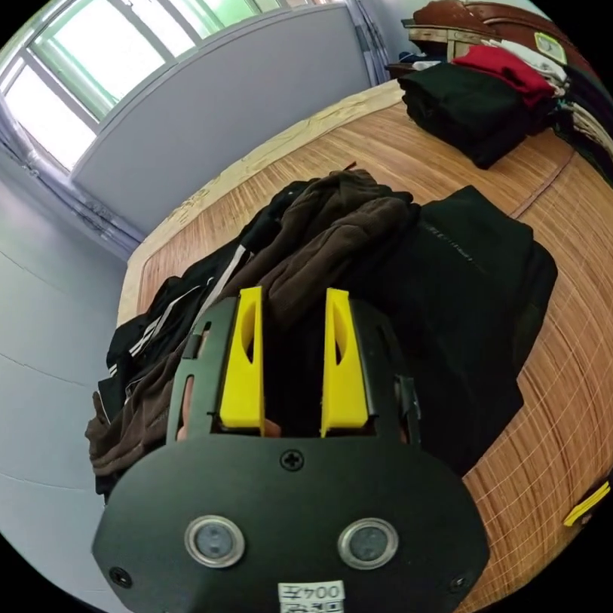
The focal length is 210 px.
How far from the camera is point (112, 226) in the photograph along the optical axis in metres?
1.259

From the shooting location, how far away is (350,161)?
474mm

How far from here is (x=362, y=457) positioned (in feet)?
0.163

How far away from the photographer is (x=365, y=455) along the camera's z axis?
1.97 inches

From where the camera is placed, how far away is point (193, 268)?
1.631 ft

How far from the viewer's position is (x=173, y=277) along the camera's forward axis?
0.521 m

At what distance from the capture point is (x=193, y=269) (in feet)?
1.613

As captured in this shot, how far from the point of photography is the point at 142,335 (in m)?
0.478
